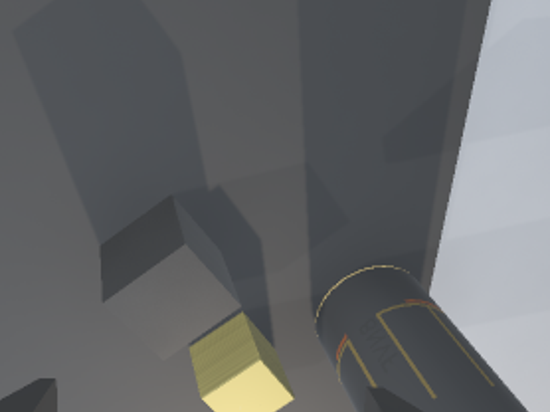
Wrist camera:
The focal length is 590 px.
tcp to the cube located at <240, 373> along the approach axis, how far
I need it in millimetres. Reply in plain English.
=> The cube located at <240, 373> lies ahead of the gripper tips, along the gripper axis, by 76 mm.
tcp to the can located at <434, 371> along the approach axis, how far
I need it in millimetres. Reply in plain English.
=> The can located at <434, 371> lies ahead of the gripper tips, along the gripper axis, by 51 mm.
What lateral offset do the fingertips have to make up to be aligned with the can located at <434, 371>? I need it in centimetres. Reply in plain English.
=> Taken left-right from the claw, the can located at <434, 371> is located 7.8 cm to the right.
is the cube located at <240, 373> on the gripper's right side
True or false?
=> True.
